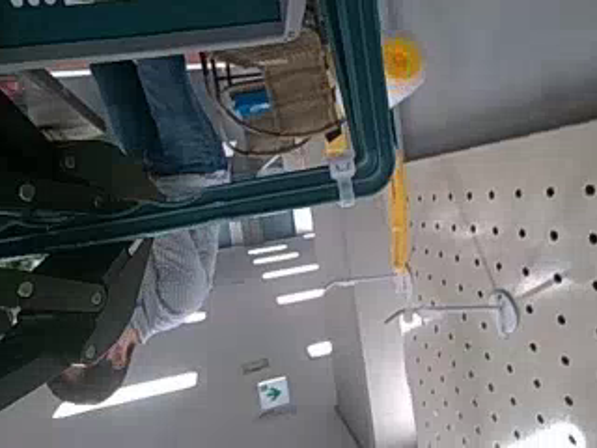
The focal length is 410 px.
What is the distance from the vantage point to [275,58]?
1.757 m

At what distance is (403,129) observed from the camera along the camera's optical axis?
49.6 cm

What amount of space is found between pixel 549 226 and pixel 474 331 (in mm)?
140

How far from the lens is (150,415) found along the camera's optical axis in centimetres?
320.0

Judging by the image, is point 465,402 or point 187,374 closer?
point 465,402

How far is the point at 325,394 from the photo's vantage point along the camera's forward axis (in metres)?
3.247

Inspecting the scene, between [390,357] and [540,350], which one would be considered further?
[390,357]

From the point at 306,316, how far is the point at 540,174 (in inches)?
150.88

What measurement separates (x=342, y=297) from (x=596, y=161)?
91.92 inches

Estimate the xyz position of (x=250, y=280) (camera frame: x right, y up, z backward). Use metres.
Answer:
(-0.508, -0.623, -4.471)

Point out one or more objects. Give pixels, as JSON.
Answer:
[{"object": "person", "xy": [166, 280]}]

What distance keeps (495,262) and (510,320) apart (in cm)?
4.6

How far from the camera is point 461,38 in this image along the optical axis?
1.179 feet

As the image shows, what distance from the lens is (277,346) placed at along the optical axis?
368.2cm

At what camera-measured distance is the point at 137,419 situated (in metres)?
3.190

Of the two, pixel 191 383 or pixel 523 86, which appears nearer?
pixel 523 86

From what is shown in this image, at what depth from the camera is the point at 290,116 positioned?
1.958 metres

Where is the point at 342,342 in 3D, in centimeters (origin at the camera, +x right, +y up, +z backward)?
(29.8, -79.7, -269.3)
